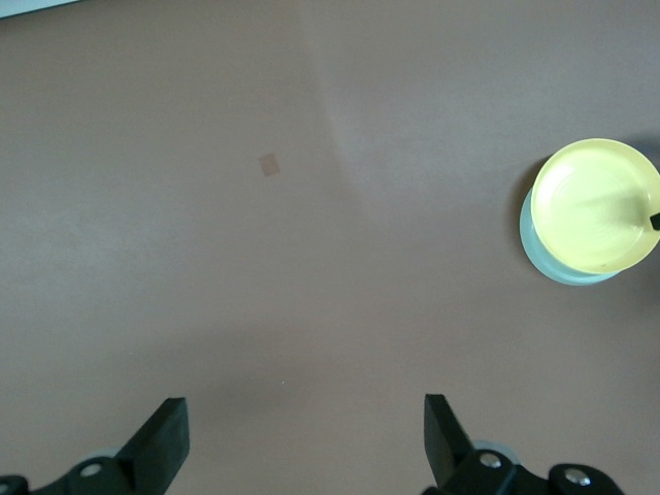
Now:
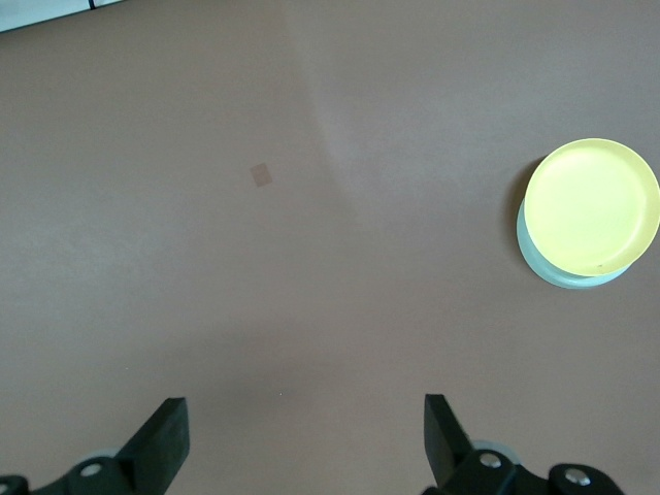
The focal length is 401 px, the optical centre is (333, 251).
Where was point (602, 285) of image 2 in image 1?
[605, 282]
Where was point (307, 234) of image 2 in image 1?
[314, 225]
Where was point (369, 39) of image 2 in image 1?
[380, 33]
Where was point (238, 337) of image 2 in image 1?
[242, 325]
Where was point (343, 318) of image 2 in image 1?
[347, 308]
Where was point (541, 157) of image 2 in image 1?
[548, 155]
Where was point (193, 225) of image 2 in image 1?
[200, 212]
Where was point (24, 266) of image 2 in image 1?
[30, 249]
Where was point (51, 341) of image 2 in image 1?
[55, 325]
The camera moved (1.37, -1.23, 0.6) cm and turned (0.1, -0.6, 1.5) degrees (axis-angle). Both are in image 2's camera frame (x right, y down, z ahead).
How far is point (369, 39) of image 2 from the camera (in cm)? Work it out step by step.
In image 1: (380, 33)
Lens distortion: small
Corrected for the turn = (380, 33) rotated by (-0.1, 0.6, -1.5) degrees = (378, 32)
Disparity in x = 378 − 369 = 9 px, too small to triangulate
Estimated depth ≈ 55.6 cm
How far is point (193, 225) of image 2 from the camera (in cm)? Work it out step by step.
In image 1: (200, 212)
Lens distortion: small
Corrected for the turn = (200, 212) rotated by (-0.1, 0.6, -1.5) degrees = (204, 216)
Disparity in x = 204 − 193 = 11 px
Pixels from centre = 204 − 333 = -129 px
Depth = (focal length × move right − pixels from centre × move ahead) ÷ disparity = (401 × 1.37 − (-129) × 0.6) ÷ 11 = (549.37 − (-77.4)) ÷ 11 = 626.77 ÷ 11 = 57.0 cm
